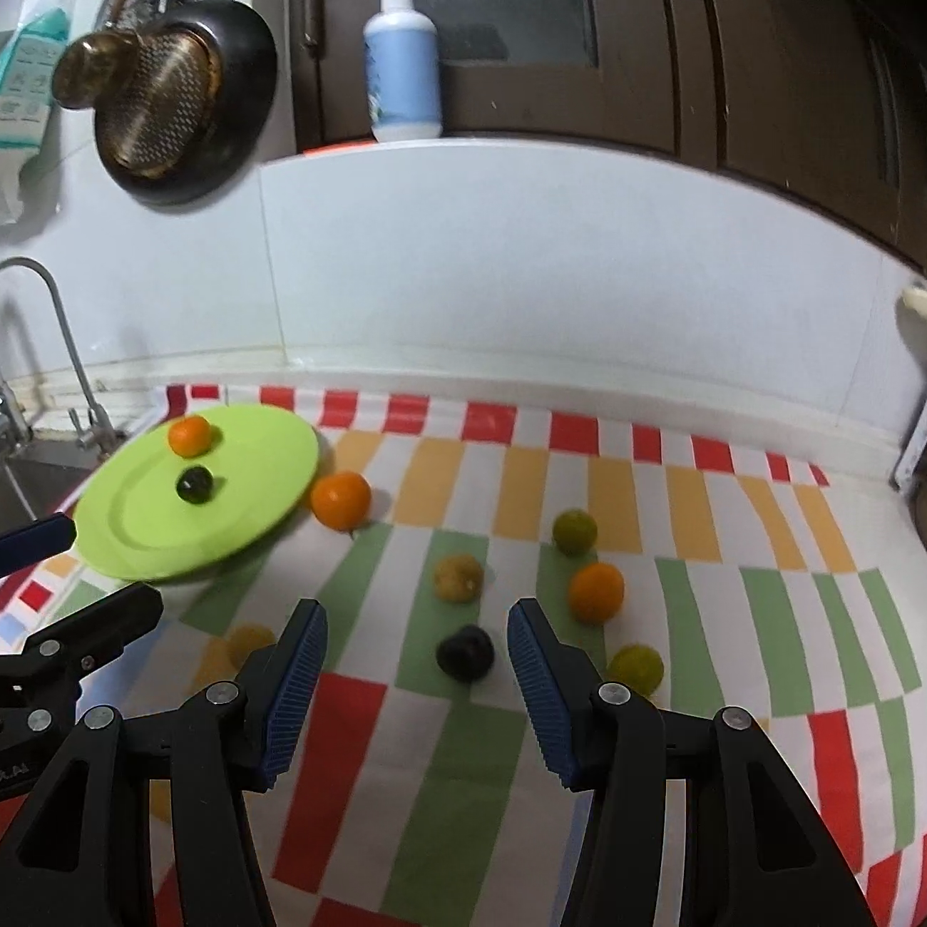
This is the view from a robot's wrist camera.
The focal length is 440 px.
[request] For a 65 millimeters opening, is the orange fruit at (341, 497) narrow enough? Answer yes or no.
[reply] yes
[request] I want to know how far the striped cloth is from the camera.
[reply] 152 millimeters
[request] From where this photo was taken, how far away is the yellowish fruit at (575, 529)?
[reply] 250 millimeters
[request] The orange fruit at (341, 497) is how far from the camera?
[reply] 269 millimeters
